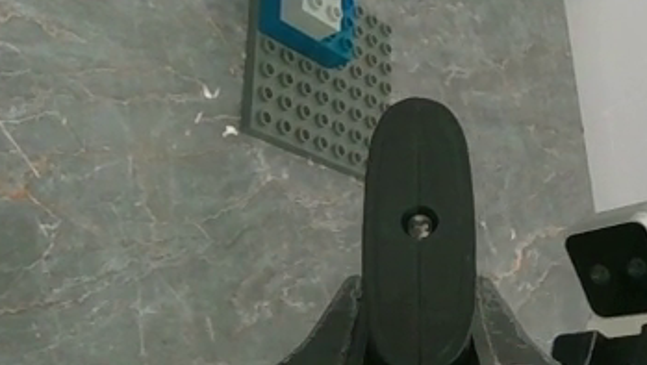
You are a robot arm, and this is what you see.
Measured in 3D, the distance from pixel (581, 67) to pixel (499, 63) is 20.1 centimeters.
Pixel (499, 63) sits 73.8 centimeters from the camera.
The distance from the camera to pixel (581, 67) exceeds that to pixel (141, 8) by 44.3 centimeters.
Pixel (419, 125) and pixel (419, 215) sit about 1.2 centimeters from each other.
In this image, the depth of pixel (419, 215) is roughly 10.5 centimeters.
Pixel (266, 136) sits 48.5 centimeters from the camera.
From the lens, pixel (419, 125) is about 10.7 centimeters away.
